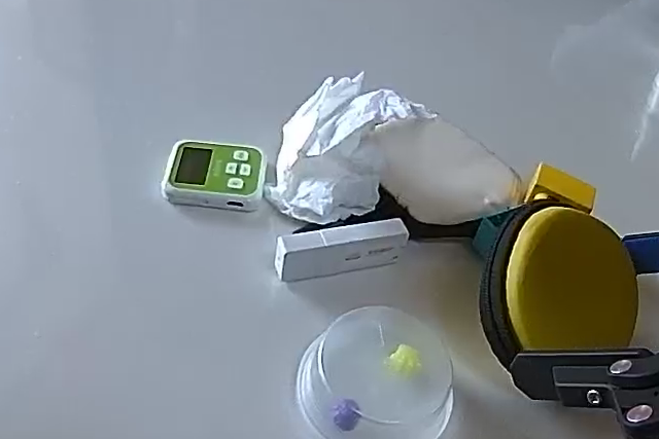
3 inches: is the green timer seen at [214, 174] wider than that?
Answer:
No
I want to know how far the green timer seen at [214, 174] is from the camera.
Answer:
About 11.4 inches
